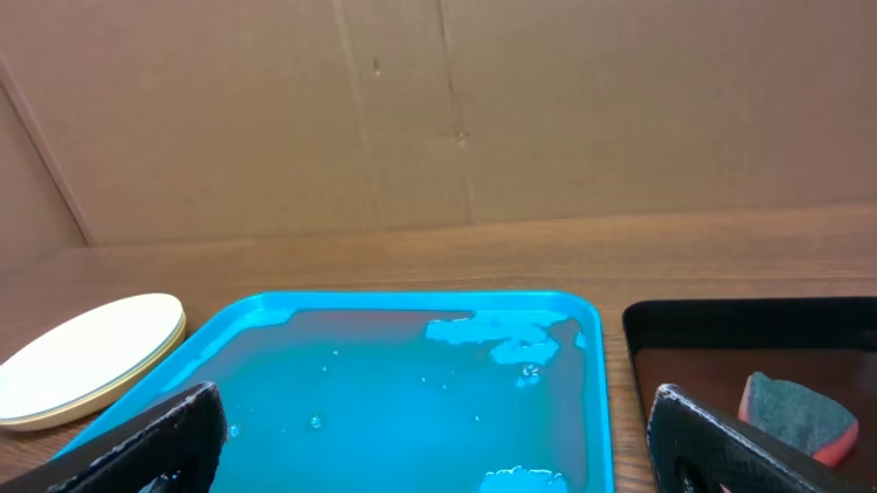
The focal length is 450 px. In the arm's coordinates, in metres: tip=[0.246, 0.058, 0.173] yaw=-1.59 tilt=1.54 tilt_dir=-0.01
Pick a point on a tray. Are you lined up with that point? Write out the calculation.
Tray: pixel (398, 390)
Going straight down, the gripper lands: below the picture
Offset right in the picture ~ -0.066 m
Offset up in the picture ~ 0.203 m
Picture right, in the arm's axes = (cos(yaw), sin(yaw)) = (cos(-1.59), sin(-1.59)) = (-0.019, -1.000)
Picture up, in the arm's axes = (-sin(yaw), cos(yaw)) = (1.000, -0.019)
Move = offset right * picture right + offset up * picture up = -0.066 * (-0.019, -1.000) + 0.203 * (1.000, -0.019) = (0.204, 0.062) m
New position = tip + move = (0.246, 0.058) + (0.204, 0.062) = (0.450, 0.120) m
Length of the move = sqrt(0.204**2 + 0.062**2) = 0.213 m
Lined up (within 0.02 m)? 0.213 >= 0.02, so no
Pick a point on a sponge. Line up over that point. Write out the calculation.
Sponge: pixel (789, 411)
Going straight down, the gripper lands: below the picture
Offset right in the picture ~ 0.180 m
Offset up in the picture ~ 0.120 m
Picture right, in the arm's axes = (cos(yaw), sin(yaw)) = (cos(-1.59), sin(-1.59)) = (-0.019, -1.000)
Picture up, in the arm's axes = (-sin(yaw), cos(yaw)) = (1.000, -0.019)
Move = offset right * picture right + offset up * picture up = 0.180 * (-0.019, -1.000) + 0.120 * (1.000, -0.019) = (0.117, -0.182) m
New position = tip + move = (0.246, 0.058) + (0.117, -0.182) = (0.363, -0.124) m
Length of the move = sqrt(0.117**2 + (-0.182)**2) = 0.216 m
Lined up already (within 0.02 m)? 0.216 >= 0.02, so no
